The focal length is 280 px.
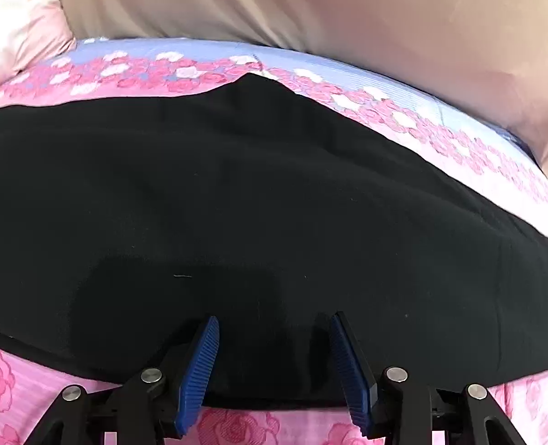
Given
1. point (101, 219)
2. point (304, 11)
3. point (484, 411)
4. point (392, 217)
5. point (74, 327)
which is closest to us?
point (484, 411)

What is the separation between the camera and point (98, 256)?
120mm

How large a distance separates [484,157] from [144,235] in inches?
18.95

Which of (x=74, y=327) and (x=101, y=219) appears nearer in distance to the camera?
(x=74, y=327)

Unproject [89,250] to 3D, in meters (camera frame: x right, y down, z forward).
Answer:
(-0.094, 0.012, 0.120)

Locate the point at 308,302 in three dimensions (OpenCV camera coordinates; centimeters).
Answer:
(1.7, 3.9, 13.2)

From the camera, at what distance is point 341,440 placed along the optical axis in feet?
0.34

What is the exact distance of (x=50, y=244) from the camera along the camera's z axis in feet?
0.38

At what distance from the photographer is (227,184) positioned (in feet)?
0.52

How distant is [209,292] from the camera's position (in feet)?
0.41

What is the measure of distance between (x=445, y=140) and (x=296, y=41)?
0.28 m

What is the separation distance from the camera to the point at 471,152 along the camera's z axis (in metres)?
0.35

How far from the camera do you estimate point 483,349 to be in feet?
0.43

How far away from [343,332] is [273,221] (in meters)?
0.07

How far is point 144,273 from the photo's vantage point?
122mm

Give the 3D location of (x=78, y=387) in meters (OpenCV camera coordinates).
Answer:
(-0.059, 0.048, 0.058)

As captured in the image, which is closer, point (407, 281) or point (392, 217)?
point (407, 281)

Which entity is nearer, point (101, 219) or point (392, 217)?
point (101, 219)

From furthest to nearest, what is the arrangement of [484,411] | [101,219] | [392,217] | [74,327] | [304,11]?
[304,11] → [392,217] → [101,219] → [74,327] → [484,411]

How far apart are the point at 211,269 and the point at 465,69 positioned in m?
0.49

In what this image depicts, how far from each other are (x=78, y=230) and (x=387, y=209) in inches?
7.26

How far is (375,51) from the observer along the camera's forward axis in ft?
1.20

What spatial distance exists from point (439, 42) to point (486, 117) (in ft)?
0.81
